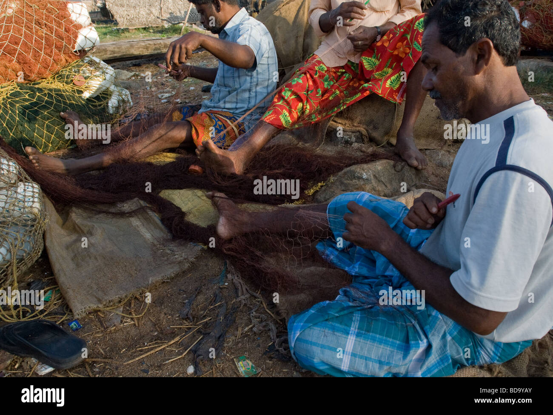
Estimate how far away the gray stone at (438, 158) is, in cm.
372.1
